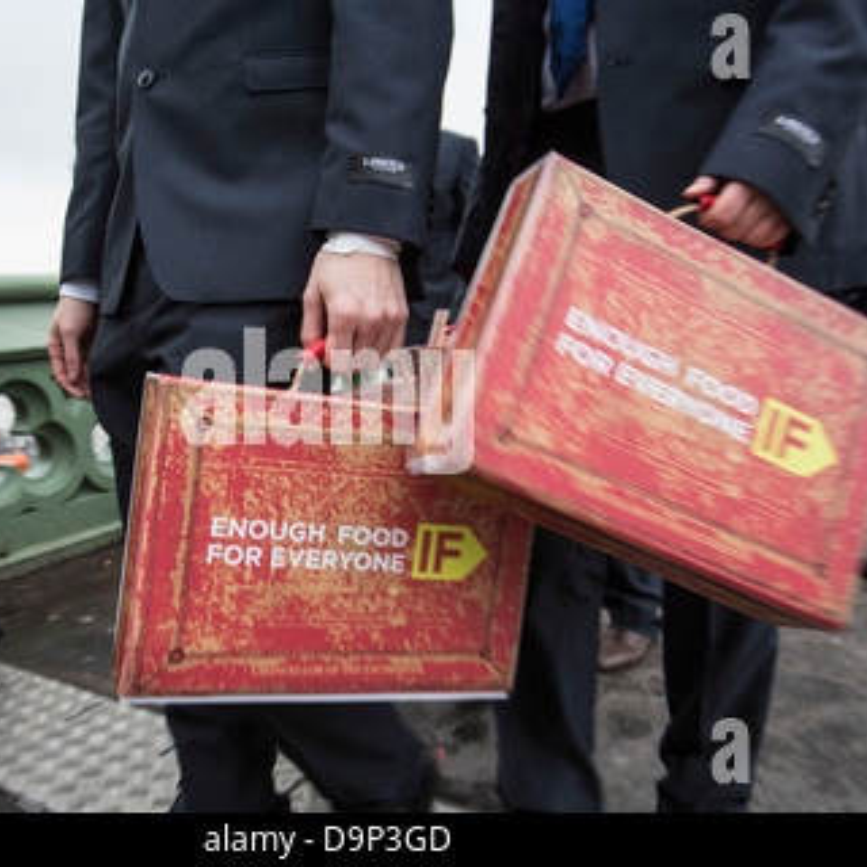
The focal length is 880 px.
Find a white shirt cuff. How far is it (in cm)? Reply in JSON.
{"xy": [361, 245], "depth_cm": 86.0}
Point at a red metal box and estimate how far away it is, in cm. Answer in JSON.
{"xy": [675, 399], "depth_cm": 71.7}
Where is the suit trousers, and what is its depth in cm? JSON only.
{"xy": [567, 657], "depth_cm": 102.8}
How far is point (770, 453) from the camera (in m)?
0.725
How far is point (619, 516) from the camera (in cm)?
69.1
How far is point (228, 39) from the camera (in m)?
0.901
